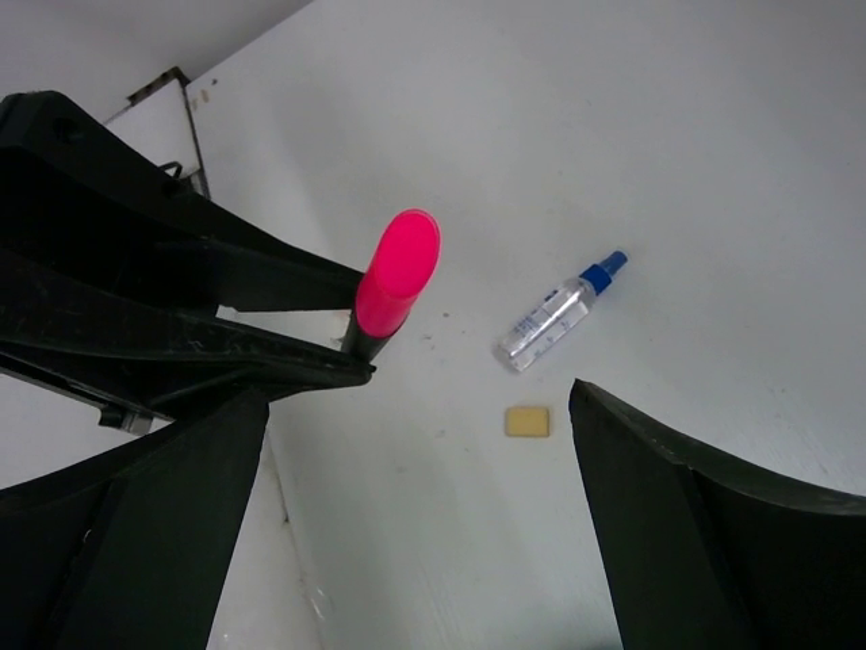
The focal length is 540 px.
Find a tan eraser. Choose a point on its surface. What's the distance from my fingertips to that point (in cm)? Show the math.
Where the fingertips would meet: at (416, 398), depth ≈ 14.9 cm
Tan eraser: at (524, 420), depth ≈ 42.7 cm
Ahead = object depth − fingertip depth = 42.7 − 14.9 = 27.8 cm
Right of the fingertips ≈ 7.6 cm
Down from the fingertips ≈ 5.4 cm
Distance = √(ahead² + right² + down²) = √(27.8² + 7.6² + 5.4²) = 29.3 cm
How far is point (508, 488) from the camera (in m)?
0.424
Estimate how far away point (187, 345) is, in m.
0.162
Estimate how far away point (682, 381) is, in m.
0.408
